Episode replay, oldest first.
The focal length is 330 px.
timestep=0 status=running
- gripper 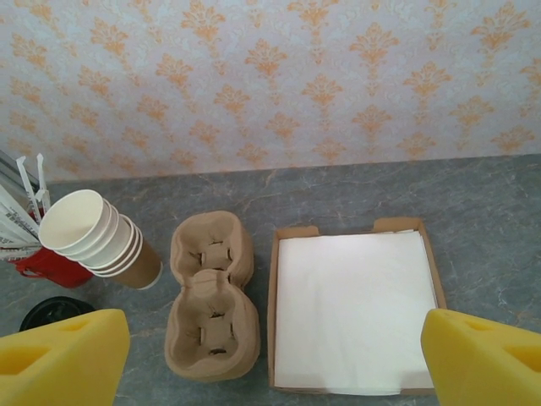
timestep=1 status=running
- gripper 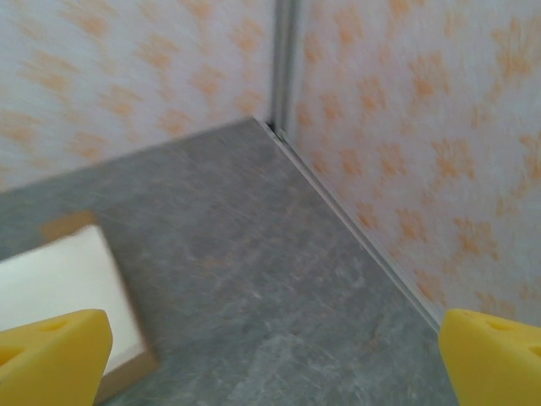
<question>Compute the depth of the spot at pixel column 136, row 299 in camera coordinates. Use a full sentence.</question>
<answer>The range from the camera to the spot at pixel column 136, row 299 is 40.3 centimetres.</answer>
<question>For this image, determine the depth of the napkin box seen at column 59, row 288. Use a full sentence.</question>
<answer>In camera coordinates, the napkin box seen at column 59, row 288 has a depth of 37.5 centimetres.</answer>
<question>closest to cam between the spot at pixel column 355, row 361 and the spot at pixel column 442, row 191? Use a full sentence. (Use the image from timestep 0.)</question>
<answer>Comparing the spot at pixel column 355, row 361 and the spot at pixel column 442, row 191, the smaller distance from the camera belongs to the spot at pixel column 355, row 361.</answer>
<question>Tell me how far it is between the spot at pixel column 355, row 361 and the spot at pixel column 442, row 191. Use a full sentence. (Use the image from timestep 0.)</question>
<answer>The distance of the spot at pixel column 355, row 361 from the spot at pixel column 442, row 191 is about 30.3 centimetres.</answer>
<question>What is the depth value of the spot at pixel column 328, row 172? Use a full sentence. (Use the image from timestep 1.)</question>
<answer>The distance from the camera to the spot at pixel column 328, row 172 is 60.2 centimetres.</answer>
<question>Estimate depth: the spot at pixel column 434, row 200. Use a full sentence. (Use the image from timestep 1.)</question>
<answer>The scene depth at the spot at pixel column 434, row 200 is 40.3 centimetres.</answer>
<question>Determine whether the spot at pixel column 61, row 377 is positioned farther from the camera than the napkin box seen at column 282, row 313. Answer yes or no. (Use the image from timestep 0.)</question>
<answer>No</answer>
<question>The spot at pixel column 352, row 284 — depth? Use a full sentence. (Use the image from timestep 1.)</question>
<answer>The camera sees the spot at pixel column 352, row 284 at a depth of 43.2 centimetres.</answer>
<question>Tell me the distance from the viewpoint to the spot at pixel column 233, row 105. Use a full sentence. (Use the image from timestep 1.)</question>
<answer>The photo places the spot at pixel column 233, row 105 at a depth of 61.4 centimetres.</answer>
